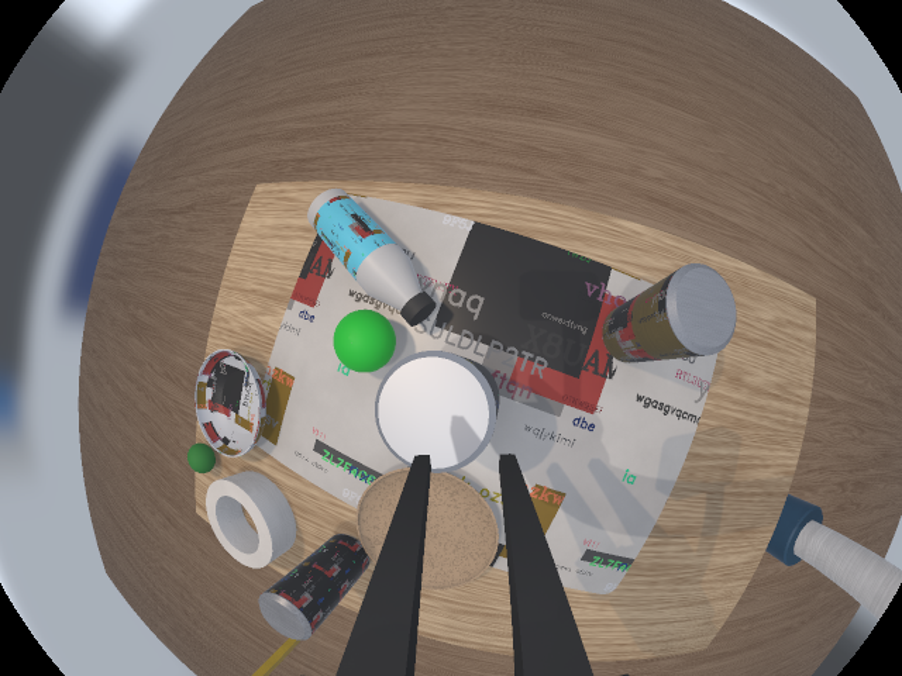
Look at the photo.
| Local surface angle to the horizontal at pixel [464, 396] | 0 deg |
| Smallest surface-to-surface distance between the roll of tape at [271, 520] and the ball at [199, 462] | 3.0 centimeters |
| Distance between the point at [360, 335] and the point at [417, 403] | 9.6 centimeters |
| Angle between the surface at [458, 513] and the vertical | 90 deg |
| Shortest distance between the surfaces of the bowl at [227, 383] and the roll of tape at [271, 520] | 2.4 centimeters |
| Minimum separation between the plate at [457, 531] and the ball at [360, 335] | 9.2 centimeters |
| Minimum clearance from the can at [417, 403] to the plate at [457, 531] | 2.9 centimeters |
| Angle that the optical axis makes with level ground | 79 deg |
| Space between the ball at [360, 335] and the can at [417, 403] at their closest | 3.0 centimeters |
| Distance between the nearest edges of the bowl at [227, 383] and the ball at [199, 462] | 2.7 centimeters |
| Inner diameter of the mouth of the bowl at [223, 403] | 12.4 centimeters |
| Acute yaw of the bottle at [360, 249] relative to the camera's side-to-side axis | 48 deg |
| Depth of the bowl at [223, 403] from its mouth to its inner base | 3.0 centimeters |
